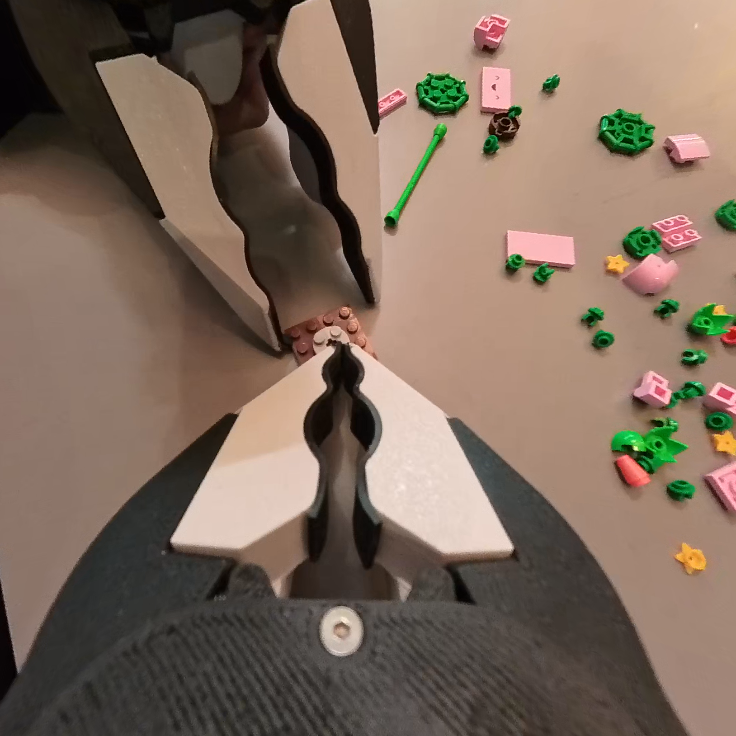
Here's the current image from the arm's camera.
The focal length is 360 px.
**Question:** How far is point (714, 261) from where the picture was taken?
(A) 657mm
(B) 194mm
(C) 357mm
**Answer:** B

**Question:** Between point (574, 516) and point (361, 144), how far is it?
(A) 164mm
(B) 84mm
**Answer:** A

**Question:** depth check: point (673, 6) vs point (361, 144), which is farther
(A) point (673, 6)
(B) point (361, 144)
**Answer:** A

